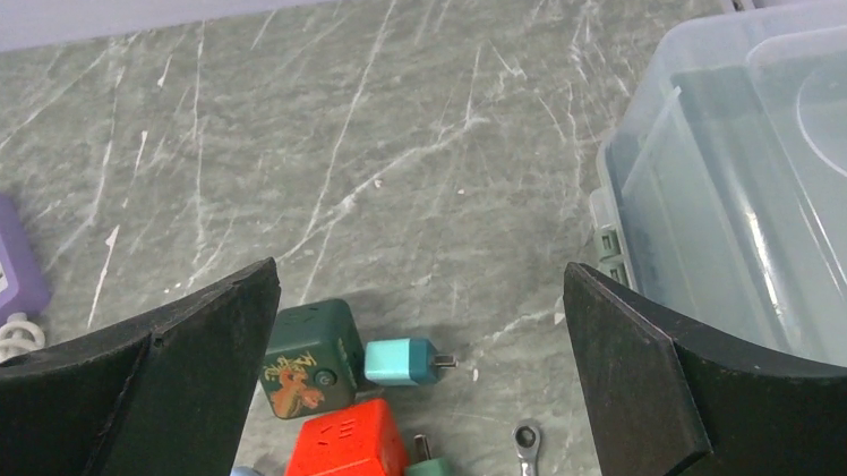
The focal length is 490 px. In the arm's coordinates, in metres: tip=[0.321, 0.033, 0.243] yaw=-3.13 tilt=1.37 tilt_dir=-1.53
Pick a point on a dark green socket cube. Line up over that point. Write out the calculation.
Dark green socket cube: pixel (313, 370)
Spot straight below the gripper: (488, 392)
Gap right in the picture ≈ -0.106 m
Gap up in the picture ≈ 0.006 m
Picture right, in the arm's axes = (cos(yaw), sin(yaw)) = (cos(-3.13), sin(-3.13)) = (-1.000, -0.012)
Picture up, in the arm's axes = (-sin(yaw), cos(yaw)) = (0.012, -1.000)
Move = gap right * picture right + gap up * picture up = -0.106 * (-1.000, -0.012) + 0.006 * (0.012, -1.000) = (0.106, -0.005) m
New position = tip + move = (0.321, 0.033) + (0.106, -0.005) = (0.427, 0.028) m
Length of the move = sqrt(0.106^2 + (-0.005)^2) = 0.106 m
Lined up to begin with (within 0.02 m)? 0.106 >= 0.02, so no
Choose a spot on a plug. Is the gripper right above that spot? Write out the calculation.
Plug: pixel (405, 362)
Spot straight below the gripper: (488, 392)
Gap right in the picture ≈ -0.051 m
Gap up in the picture ≈ 0.015 m
Picture right, in the arm's axes = (cos(yaw), sin(yaw)) = (cos(-3.13), sin(-3.13)) = (-1.000, -0.012)
Picture up, in the arm's axes = (-sin(yaw), cos(yaw)) = (0.012, -1.000)
Move = gap right * picture right + gap up * picture up = -0.051 * (-1.000, -0.012) + 0.015 * (0.012, -1.000) = (0.051, -0.014) m
New position = tip + move = (0.321, 0.033) + (0.051, -0.014) = (0.372, 0.019) m
Length of the move = sqrt(0.051^2 + (-0.014)^2) = 0.053 m
Lined up (within 0.02 m)? 0.053 >= 0.02, so no
